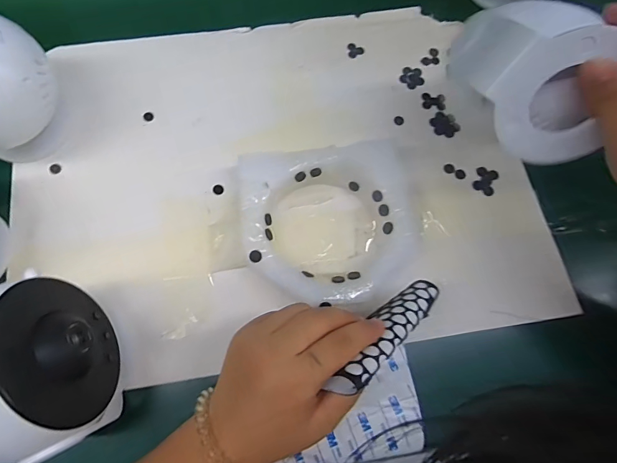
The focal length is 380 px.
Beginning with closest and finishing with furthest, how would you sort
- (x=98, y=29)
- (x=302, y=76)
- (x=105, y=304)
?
(x=105, y=304)
(x=302, y=76)
(x=98, y=29)

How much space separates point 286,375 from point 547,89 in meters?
0.256

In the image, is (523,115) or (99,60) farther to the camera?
(99,60)

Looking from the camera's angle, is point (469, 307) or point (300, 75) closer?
point (469, 307)

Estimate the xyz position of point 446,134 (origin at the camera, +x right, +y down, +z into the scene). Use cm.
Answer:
(13.8, -10.0, 40.1)

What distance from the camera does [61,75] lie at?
0.348 meters

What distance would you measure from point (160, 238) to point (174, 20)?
94.6cm

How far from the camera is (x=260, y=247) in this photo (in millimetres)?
307

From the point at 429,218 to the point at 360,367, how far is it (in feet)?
0.623

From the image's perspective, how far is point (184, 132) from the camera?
14.43 inches

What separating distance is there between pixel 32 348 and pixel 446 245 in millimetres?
333

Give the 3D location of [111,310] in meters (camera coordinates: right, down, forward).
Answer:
(-0.166, 0.066, 0.303)

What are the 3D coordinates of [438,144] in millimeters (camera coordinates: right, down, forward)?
(130, -90, 400)

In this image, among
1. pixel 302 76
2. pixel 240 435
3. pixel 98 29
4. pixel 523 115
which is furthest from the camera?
pixel 98 29

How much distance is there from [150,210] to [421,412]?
11.11 inches

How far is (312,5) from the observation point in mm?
961

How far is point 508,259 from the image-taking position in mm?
369

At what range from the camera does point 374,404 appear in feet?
1.007

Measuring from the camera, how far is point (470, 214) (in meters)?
0.381

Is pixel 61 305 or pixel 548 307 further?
pixel 548 307

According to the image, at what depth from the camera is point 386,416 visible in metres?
0.305

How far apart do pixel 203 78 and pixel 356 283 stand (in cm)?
25.9

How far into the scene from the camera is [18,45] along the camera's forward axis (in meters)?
0.260
